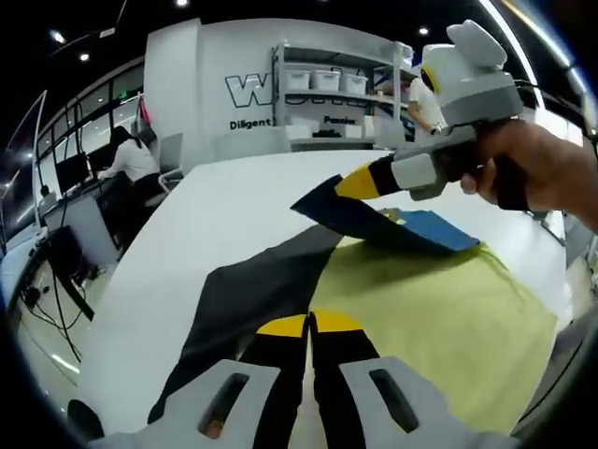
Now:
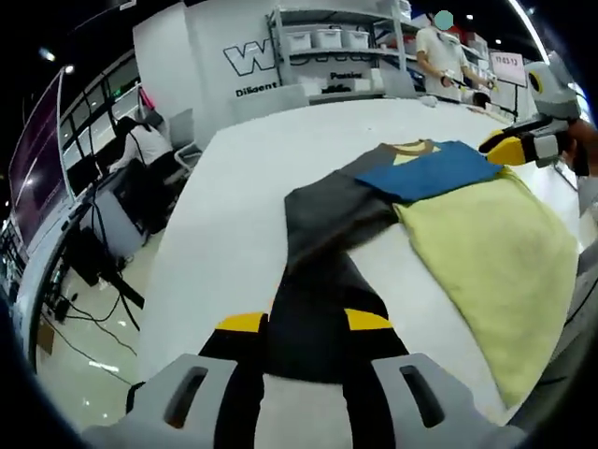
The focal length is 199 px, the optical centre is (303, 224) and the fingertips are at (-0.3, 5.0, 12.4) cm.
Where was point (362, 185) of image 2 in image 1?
[282, 275]
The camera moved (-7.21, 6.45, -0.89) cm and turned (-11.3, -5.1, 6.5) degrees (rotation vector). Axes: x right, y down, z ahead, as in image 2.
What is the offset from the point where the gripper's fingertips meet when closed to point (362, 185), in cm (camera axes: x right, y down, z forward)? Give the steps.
Match in image 1: (282, 275)
Lens distortion: small
With the camera's turn undone = (282, 275) rotated by (11.3, 5.1, -6.5) degrees = (304, 236)
Disparity in x = 304 − 362 = -58 px
Pixels from centre = 304 − 303 = 1 px
Depth = (focal length × move right − pixels from centre × move ahead) / disparity = (199 × (-7.21) − 1 × (-0.89)) / (-58) = (-1434.79 − (-0.89)) / (-58) = -1433.9 / (-58) = 24.7 cm
Right of the camera ≈ 7.6 cm
Down from the camera ≈ -5.0 cm
From the fingertips = (right, down, depth) − fingertips = (7.6, -5.0, 24.7) − (-0.3, 5.0, 12.4) = (7.9, -10.0, 12.3) cm
Between the fingers? no
